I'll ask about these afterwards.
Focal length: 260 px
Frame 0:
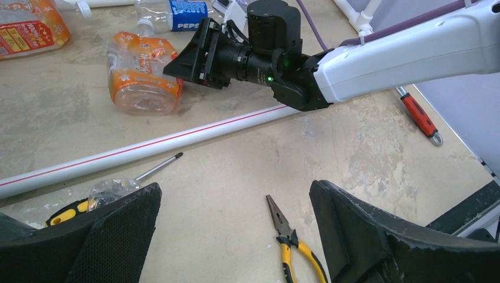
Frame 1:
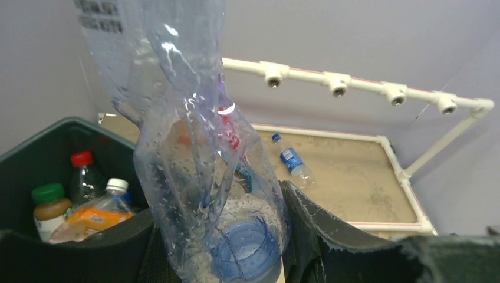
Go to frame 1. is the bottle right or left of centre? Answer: left
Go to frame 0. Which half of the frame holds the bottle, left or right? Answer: left
